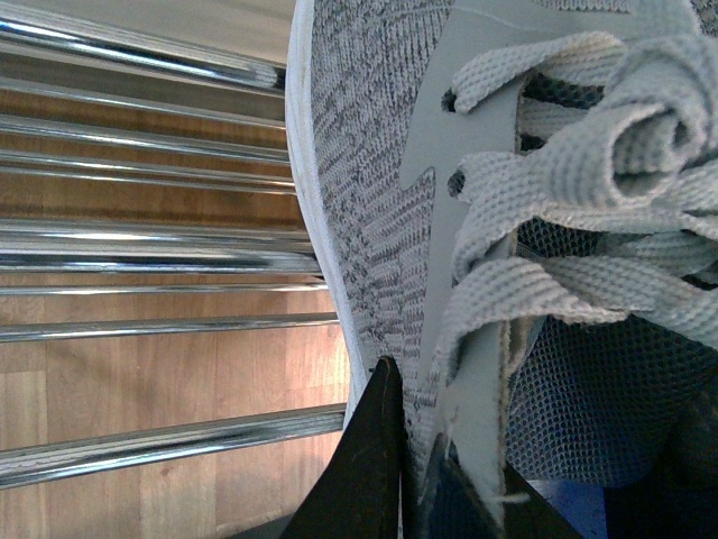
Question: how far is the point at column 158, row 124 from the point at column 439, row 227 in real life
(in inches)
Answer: 20.7 inches

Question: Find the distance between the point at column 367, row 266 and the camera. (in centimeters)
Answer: 10.2 centimeters

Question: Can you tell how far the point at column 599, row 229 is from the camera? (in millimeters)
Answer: 67 millimeters

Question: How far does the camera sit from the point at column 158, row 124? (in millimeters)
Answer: 512 millimeters

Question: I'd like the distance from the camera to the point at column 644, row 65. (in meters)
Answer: 0.061 meters

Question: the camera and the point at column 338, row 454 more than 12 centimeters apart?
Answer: Nope

